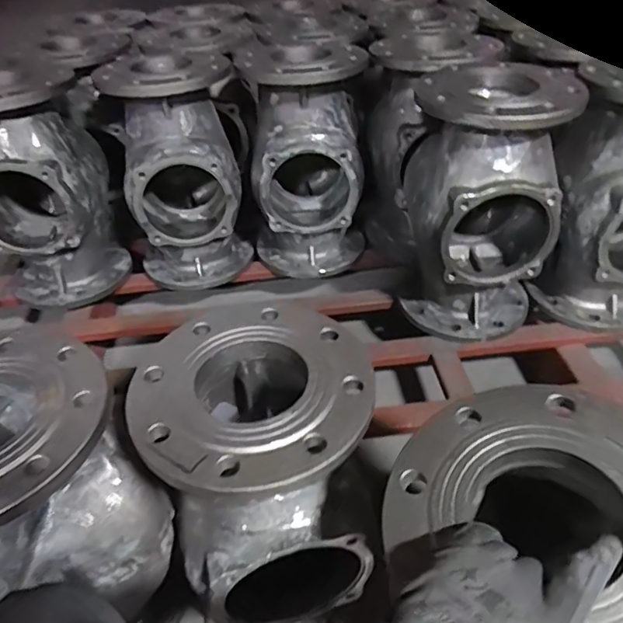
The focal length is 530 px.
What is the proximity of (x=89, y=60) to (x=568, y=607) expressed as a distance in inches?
40.49

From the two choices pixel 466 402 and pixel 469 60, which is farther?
pixel 469 60

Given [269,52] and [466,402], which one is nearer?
[466,402]

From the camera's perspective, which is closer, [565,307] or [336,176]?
[565,307]

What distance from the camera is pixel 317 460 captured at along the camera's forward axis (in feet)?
1.344

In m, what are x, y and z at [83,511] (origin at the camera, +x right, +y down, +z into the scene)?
(-0.212, 0.186, 0.497)

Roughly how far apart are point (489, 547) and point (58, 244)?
825 millimetres

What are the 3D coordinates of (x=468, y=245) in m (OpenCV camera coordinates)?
(0.249, -0.105, 0.847)

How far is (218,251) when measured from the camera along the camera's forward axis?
40.09 inches

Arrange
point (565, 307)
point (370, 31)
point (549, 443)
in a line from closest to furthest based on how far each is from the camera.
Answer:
point (549, 443), point (565, 307), point (370, 31)

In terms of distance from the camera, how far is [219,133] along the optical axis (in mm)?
906

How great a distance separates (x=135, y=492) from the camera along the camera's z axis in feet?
1.692

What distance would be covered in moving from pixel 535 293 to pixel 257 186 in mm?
510

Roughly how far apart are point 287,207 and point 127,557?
0.687 metres

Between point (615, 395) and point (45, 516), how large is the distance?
0.729 meters

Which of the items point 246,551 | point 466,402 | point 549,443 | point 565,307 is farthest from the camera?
point 565,307

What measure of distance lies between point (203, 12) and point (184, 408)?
3.430ft

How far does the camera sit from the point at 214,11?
3.874 feet

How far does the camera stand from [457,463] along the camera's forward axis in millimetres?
392

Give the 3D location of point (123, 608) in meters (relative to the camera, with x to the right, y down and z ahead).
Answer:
(-0.200, 0.316, 0.569)

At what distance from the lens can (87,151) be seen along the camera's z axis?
94.5cm

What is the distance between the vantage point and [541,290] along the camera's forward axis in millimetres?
917

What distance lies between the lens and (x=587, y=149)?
75.8 centimetres
